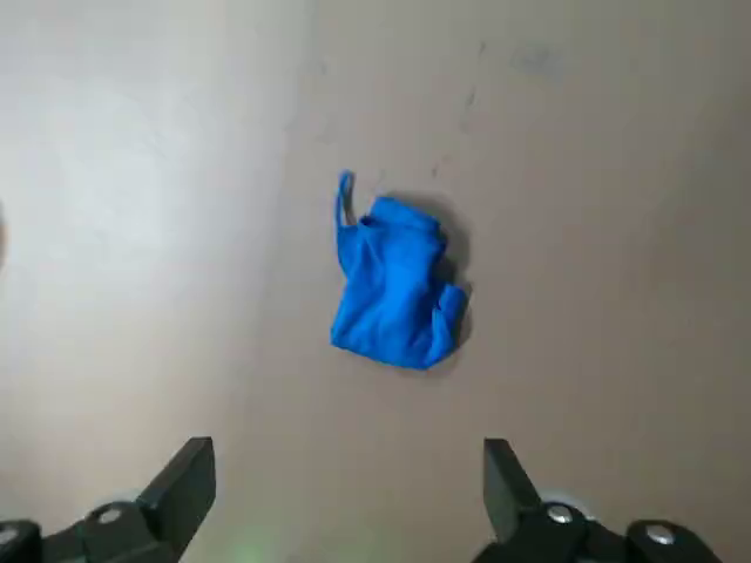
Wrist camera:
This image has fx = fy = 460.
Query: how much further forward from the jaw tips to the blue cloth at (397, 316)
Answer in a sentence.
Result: Along the gripper's pointing direction, the blue cloth lies ahead of the fingertips by 0.229 m.
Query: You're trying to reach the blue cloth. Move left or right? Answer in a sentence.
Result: With the gripper as reference, the blue cloth sits to the right.
